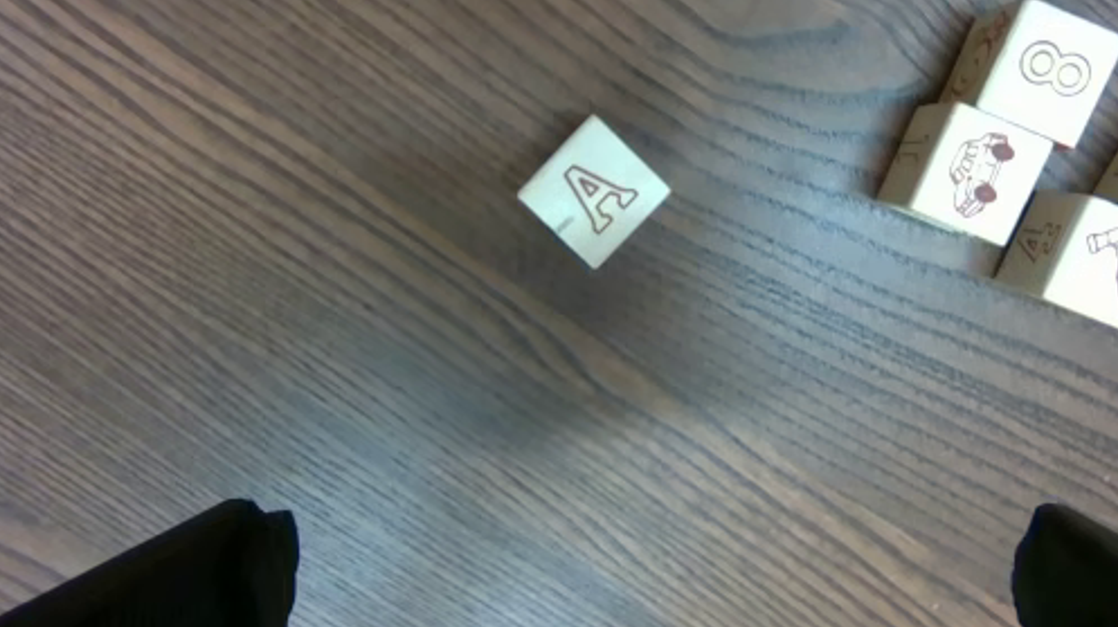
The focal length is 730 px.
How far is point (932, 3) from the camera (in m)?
0.215
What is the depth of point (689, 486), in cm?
24.3
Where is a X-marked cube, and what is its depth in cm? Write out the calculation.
Location: (592, 194)
Edges: (555, 153), (633, 231)
Apparent size = sqrt((633 - 555)^2 + (231 - 153)^2) = 110 px
Real size ≈ 2.9 cm
Distance = focal length * real size / apparent size = 730 * 2.9 / 110 = 19.2 cm
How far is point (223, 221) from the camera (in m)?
0.227
